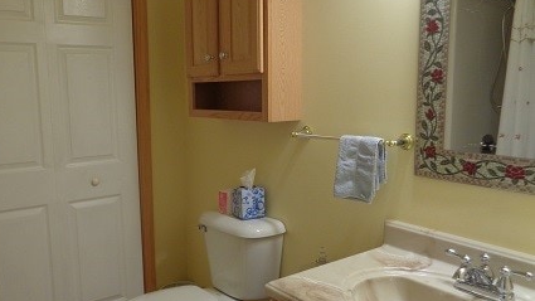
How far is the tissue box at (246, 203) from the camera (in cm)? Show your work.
Edges: (231, 203), (266, 203)
Actual span ~ 14.1 cm
Apparent span = 266 - 231 = 35 px
Focal length ~ 480 px
Depth = focal length * actual span / apparent span = 480 * 14.1 / 35 = 193.4 cm
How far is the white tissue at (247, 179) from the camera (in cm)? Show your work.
Edges: (248, 169), (248, 188)
Actual span ~ 7.7 cm
Apparent span = 188 - 169 = 19 px
Depth = focal length * actual span / apparent span = 480 * 7.7 / 19 = 194.5 cm
